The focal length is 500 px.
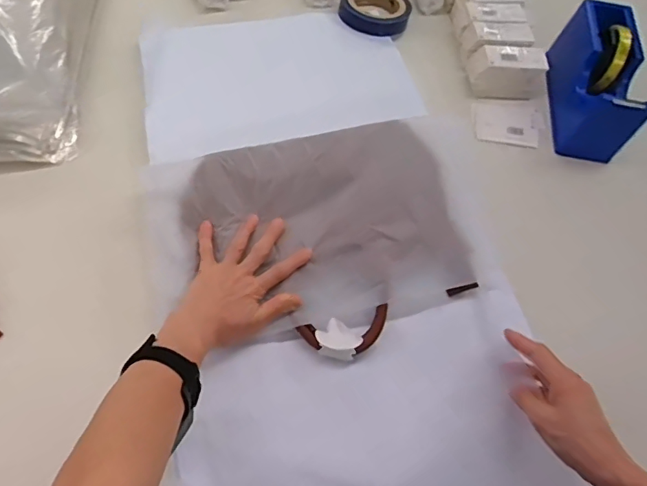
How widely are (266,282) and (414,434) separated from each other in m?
0.21

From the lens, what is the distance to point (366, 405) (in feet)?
1.70

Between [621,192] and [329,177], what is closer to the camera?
[329,177]

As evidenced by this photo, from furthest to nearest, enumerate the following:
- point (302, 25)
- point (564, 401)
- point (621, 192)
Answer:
point (302, 25), point (621, 192), point (564, 401)

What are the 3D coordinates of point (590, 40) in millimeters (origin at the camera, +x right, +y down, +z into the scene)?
(368, -281, 718)

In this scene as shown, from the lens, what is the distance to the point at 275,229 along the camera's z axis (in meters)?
0.56

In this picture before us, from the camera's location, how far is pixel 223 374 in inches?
19.61

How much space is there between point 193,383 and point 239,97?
0.60 meters

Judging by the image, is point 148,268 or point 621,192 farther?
point 621,192

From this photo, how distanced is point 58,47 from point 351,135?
44.9 cm

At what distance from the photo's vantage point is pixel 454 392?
0.53 metres

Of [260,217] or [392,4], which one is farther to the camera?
[392,4]

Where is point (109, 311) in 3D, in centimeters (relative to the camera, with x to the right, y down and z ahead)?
(-23.5, 7.5, 53.0)

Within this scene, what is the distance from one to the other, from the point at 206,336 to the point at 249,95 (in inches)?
21.45

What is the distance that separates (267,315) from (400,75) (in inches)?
18.05

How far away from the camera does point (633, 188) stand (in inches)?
28.20

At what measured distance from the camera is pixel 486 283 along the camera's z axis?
1.938ft

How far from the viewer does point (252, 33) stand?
2.687ft

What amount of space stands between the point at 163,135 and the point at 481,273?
583 mm

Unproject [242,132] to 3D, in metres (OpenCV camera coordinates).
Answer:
(-0.150, -0.201, 0.891)

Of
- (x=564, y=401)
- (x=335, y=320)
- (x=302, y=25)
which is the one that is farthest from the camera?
(x=302, y=25)

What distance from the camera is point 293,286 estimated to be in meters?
0.54

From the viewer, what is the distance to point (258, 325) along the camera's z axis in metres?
0.51
